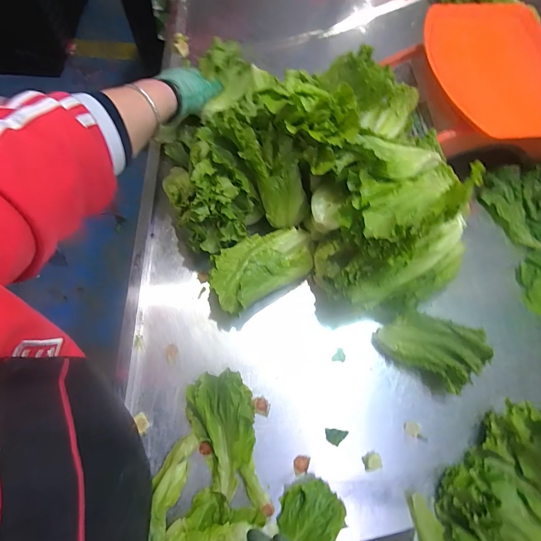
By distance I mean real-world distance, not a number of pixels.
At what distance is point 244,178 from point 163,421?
35.1 centimetres

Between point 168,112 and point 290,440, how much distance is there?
18.10 inches

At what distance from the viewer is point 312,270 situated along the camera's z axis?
1.689 feet

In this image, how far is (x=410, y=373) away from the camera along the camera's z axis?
49.0 cm

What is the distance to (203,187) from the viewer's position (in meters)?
0.420

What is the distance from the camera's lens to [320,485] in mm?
411

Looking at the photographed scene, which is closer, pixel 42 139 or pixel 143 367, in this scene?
pixel 42 139

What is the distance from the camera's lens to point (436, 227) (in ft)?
1.402

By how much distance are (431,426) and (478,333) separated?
5.57 inches

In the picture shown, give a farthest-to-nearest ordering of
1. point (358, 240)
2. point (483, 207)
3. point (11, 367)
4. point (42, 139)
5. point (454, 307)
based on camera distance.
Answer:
point (483, 207) → point (454, 307) → point (358, 240) → point (42, 139) → point (11, 367)

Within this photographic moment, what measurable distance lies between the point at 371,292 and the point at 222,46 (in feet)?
1.573

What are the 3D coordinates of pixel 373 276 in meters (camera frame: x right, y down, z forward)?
(0.129, 0.008, 0.427)

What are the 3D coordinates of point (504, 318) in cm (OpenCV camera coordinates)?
(36.9, 7.6, 54.5)

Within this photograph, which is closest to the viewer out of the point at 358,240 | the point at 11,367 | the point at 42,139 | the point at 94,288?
the point at 11,367

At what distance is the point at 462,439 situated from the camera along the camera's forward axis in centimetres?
46.7

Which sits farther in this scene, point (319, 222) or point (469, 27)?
point (469, 27)

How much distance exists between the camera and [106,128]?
35.5 cm

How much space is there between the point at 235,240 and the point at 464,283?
1.254 feet

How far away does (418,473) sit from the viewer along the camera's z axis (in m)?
0.441

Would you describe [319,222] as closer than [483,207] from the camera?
Yes

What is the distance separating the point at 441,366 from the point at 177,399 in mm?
356

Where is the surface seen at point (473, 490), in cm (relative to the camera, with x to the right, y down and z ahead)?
(23.6, 25.7, 40.3)

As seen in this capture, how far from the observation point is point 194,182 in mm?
414
